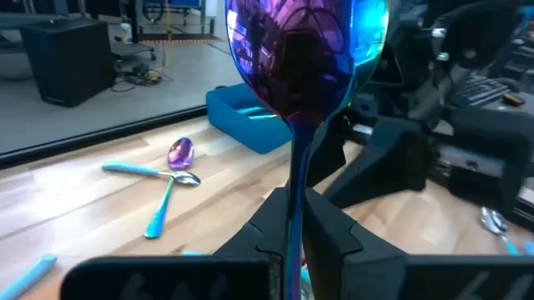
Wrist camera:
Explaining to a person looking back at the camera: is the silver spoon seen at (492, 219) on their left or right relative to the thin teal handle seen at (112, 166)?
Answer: Left
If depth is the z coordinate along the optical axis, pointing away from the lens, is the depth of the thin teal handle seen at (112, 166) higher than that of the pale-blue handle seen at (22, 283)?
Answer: Yes
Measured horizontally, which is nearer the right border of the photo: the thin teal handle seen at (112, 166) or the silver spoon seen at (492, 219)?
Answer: The silver spoon
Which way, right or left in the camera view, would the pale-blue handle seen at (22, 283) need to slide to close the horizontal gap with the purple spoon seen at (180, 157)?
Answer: Right
